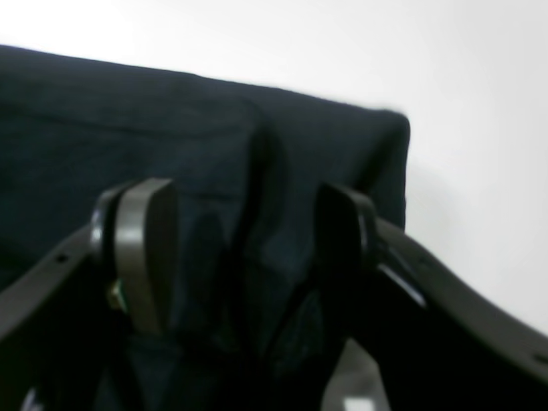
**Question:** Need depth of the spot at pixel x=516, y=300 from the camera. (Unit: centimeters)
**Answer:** 18.9 centimetres.

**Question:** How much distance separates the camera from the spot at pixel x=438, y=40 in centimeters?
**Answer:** 20.3 centimetres.

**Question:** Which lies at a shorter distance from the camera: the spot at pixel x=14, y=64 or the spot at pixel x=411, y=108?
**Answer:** The spot at pixel x=14, y=64.

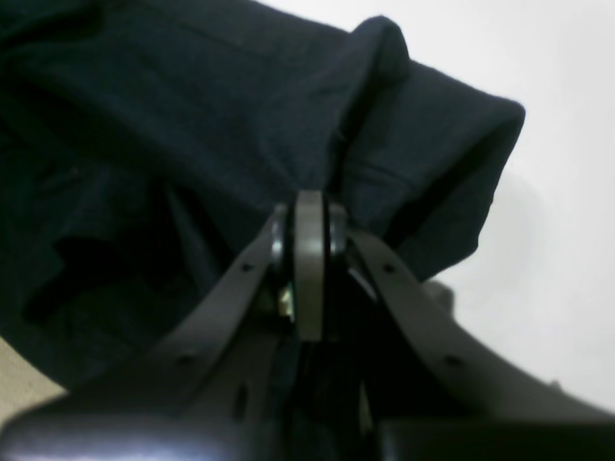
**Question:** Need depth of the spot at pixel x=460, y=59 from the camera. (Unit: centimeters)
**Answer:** 19.4 centimetres.

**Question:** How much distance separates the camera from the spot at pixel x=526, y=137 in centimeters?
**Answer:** 19.3 centimetres.

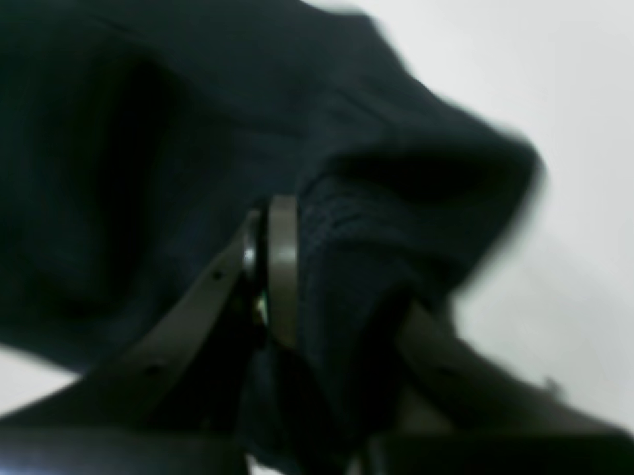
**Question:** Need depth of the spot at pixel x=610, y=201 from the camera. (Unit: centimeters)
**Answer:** 21.9 centimetres.

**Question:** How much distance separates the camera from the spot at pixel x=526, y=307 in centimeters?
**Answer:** 21.9 centimetres.

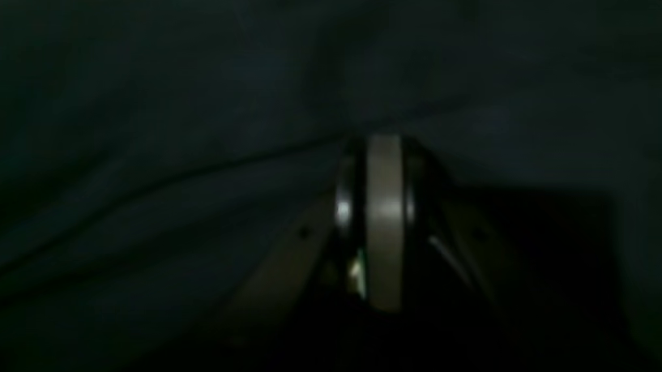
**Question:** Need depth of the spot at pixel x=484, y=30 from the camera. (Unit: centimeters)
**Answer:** 13.5 centimetres.

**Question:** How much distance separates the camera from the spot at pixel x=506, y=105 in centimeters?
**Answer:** 12.6 centimetres.

